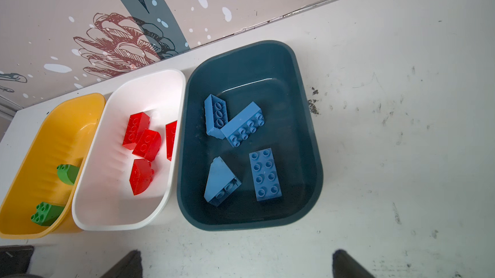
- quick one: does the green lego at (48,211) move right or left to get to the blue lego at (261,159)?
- Right
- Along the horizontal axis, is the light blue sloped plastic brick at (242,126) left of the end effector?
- Nope
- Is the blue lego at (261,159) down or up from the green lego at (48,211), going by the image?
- Up
